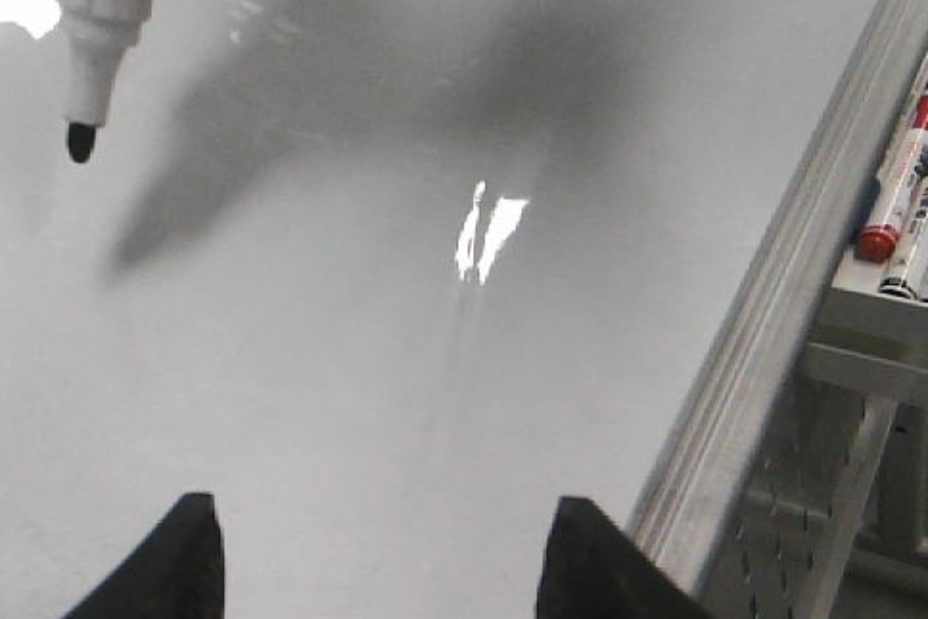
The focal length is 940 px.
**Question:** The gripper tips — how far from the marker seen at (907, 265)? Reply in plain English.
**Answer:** The distance from the fingertips to the marker seen at (907, 265) is 0.395m.

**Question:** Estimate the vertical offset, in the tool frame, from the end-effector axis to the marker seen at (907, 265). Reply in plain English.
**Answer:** For the arm to point straight at the marker seen at (907, 265), its up/down shift in the gripper's own frame is 0.067m down.

